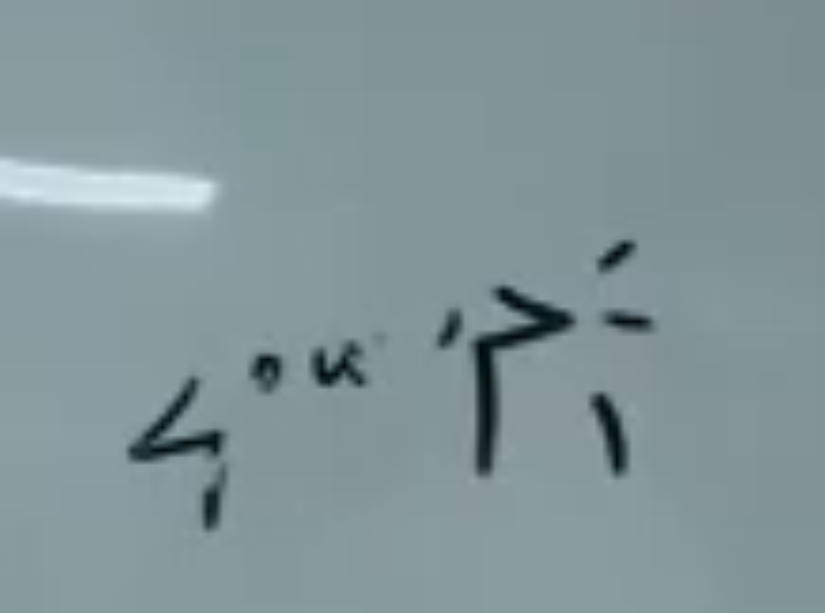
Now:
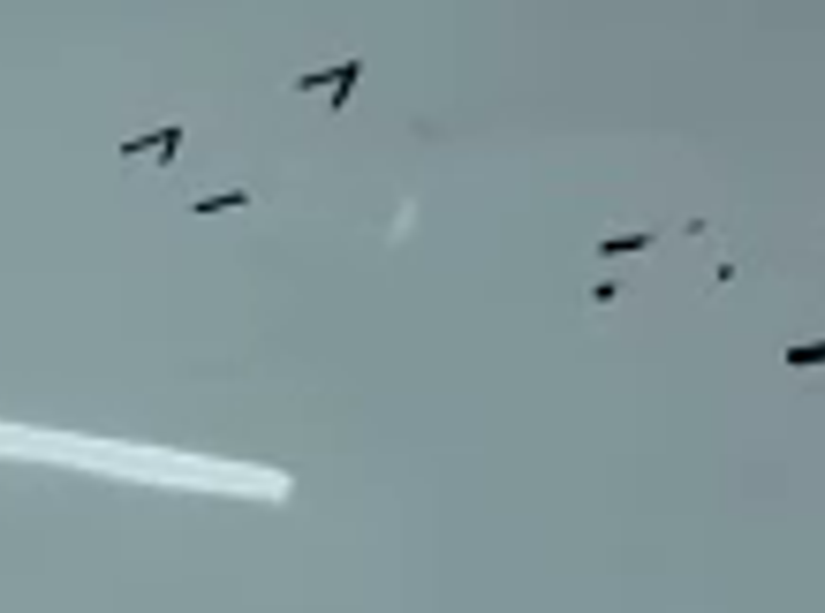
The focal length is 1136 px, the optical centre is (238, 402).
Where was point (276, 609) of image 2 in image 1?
[368, 98]
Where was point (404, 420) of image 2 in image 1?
out of view
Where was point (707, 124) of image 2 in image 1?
out of view
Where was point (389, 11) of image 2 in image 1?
out of view
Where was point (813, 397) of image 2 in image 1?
out of view
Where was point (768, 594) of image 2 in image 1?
[806, 33]
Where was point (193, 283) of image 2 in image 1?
out of view
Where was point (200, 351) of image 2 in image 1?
out of view
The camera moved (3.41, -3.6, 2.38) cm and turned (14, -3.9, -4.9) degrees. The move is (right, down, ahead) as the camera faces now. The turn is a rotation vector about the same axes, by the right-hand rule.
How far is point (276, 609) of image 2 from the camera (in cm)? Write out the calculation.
Match in image 1: (368, 98)
Lens distortion: small
Corrected for the turn = (368, 98) rotated by (-14, 3.9, 4.9) degrees = (455, 396)
Parallax in y = 396 − 609 = -213 px
Pixels from centre = 396 − 402 = -6 px
Depth = (focal length × move down − pixels from centre × move ahead) ÷ parallax = (1136 × (-3.6) − (-6) × 2.38) ÷ (-213) = (-4089.6 − (-14.28)) ÷ (-213) = -4075.32 ÷ (-213) = 19.1 cm
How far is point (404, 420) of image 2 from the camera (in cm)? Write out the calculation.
Match in image 1: out of view, so can't triangulate
Depth by eye ≈ 19.2 cm
